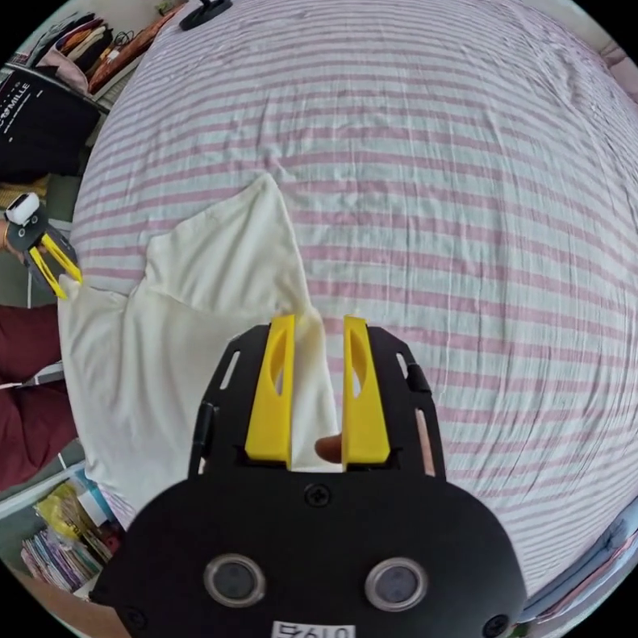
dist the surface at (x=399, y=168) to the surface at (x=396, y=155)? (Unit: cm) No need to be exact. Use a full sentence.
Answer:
The estimated distance from the surface at (x=396, y=155) to the surface at (x=399, y=168) is 2 cm.
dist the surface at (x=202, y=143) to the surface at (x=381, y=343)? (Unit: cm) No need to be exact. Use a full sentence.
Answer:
The estimated distance from the surface at (x=381, y=343) to the surface at (x=202, y=143) is 33 cm.
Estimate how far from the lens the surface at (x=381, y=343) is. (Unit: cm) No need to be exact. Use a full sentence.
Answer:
The distance from the camera to the surface at (x=381, y=343) is 10 cm.
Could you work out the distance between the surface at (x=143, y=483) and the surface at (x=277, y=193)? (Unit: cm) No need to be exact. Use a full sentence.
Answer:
The surface at (x=143, y=483) and the surface at (x=277, y=193) sit about 52 cm from each other.
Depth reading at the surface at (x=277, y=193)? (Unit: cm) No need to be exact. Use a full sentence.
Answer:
The camera sees the surface at (x=277, y=193) at a depth of 21 cm.
